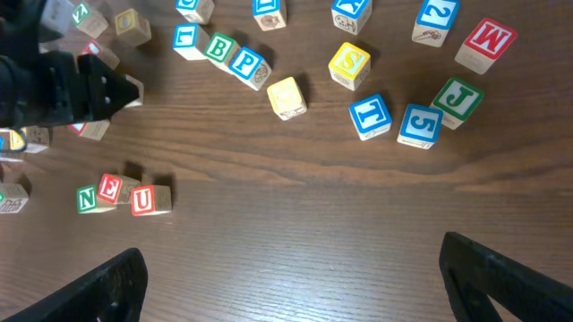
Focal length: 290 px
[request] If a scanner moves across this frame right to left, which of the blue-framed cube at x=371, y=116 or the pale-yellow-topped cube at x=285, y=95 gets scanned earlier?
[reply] The blue-framed cube
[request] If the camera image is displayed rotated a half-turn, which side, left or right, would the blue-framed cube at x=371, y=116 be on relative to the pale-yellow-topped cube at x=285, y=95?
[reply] Left
